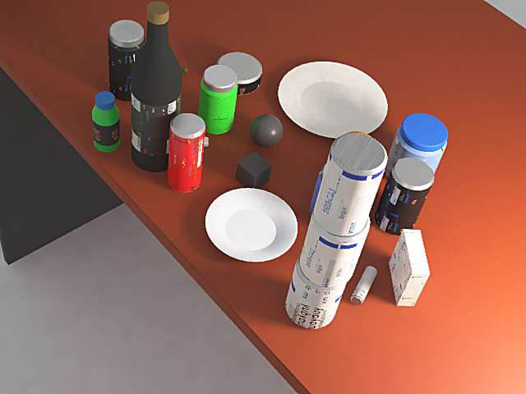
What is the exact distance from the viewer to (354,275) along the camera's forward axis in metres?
1.220

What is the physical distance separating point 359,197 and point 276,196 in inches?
14.37

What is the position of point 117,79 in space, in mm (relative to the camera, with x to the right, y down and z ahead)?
(-247, -201, 1355)

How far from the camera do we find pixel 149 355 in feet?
6.588

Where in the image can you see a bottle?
(106, 122)

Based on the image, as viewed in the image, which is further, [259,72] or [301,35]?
[301,35]

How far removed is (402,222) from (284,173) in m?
0.217

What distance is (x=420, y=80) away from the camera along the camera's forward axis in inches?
60.25

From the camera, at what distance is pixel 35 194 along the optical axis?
2.009 meters

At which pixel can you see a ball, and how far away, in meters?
(265, 130), 1.326 meters

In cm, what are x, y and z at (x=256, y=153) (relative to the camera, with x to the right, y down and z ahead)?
(-1.0, -7.1, 130.3)

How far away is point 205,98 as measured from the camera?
131.2cm

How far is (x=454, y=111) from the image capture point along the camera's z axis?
148.7cm

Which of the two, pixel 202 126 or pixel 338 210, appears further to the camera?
pixel 202 126

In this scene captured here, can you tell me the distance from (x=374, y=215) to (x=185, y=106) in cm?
38.7

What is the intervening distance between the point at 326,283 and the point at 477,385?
0.899ft

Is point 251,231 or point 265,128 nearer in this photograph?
point 251,231

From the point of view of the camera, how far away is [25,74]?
4.633 feet

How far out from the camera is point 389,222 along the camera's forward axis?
1.257 metres
